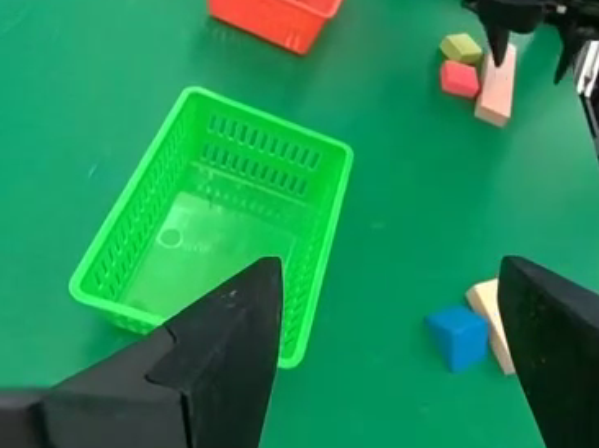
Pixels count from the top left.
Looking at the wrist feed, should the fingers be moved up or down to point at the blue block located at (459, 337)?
down

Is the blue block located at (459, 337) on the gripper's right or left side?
right

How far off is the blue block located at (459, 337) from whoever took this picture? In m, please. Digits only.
0.328

